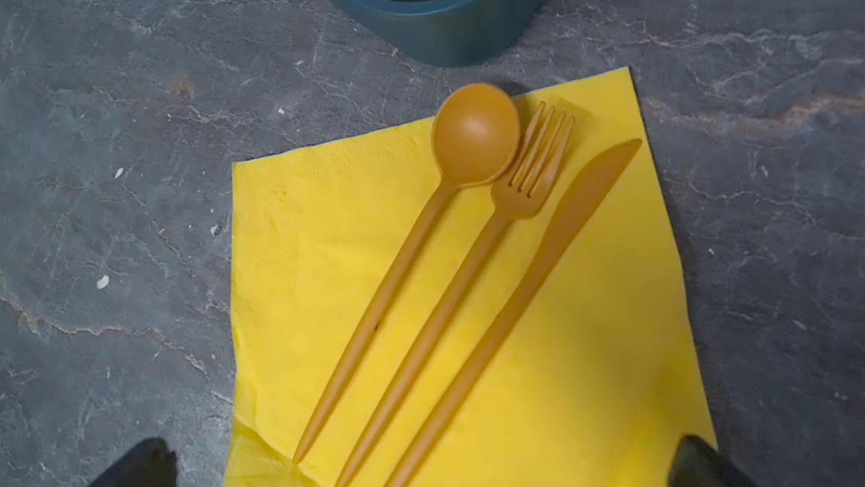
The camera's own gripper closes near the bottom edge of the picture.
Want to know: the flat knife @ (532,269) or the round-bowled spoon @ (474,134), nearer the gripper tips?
flat knife
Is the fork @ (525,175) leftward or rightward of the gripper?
right
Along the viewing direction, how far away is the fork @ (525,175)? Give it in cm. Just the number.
23
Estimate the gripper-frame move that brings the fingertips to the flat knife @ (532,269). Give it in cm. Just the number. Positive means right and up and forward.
(5, -4, 12)
